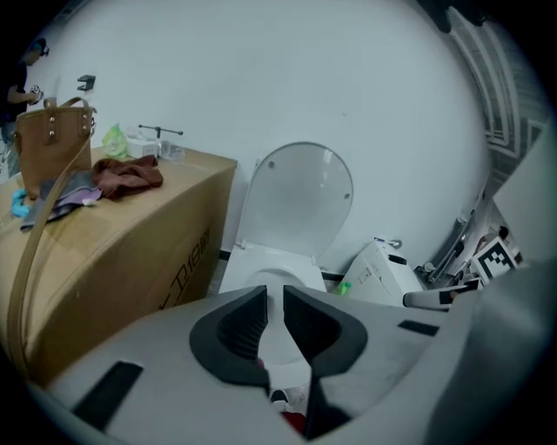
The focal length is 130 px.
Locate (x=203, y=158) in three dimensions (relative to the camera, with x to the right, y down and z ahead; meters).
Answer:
(-0.283, -0.245, 0.437)

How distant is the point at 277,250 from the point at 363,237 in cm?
70.4

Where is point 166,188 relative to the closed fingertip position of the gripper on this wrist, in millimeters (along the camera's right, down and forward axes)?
(-203, -114, 79)

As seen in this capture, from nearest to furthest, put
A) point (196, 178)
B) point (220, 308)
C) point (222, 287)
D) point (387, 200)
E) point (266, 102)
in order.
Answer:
point (220, 308) < point (196, 178) < point (222, 287) < point (266, 102) < point (387, 200)

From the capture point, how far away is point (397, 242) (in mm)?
843

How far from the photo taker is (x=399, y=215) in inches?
29.96

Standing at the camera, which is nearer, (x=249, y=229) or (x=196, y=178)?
(x=196, y=178)

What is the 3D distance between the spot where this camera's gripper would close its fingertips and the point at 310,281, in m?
0.393

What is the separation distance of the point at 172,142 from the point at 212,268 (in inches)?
26.45

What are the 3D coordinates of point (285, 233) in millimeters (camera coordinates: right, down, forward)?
(31, 39, 467)

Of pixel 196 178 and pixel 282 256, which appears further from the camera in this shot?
pixel 282 256

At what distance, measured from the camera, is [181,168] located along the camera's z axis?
30.1 cm

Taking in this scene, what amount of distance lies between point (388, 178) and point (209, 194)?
36.05 inches

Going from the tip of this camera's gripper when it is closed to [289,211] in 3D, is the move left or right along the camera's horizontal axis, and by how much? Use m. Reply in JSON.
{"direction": "right", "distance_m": 0.032}

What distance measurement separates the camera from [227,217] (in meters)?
0.703

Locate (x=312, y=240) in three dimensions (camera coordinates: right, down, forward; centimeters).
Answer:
(13.6, 6.8, 48.9)

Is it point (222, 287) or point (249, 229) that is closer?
point (222, 287)

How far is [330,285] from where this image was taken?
1017mm

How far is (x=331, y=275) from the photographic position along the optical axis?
1.026 metres

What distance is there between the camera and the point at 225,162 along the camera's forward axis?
0.472m

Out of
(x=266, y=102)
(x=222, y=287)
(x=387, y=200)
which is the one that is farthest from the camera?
(x=387, y=200)

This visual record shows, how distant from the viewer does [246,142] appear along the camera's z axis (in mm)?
521

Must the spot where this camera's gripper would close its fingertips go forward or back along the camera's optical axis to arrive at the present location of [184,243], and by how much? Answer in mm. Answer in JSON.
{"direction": "forward", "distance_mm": 156}

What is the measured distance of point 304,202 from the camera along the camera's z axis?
421mm

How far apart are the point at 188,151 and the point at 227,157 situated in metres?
0.176

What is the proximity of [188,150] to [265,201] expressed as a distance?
443 millimetres

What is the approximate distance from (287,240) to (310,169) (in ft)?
0.843
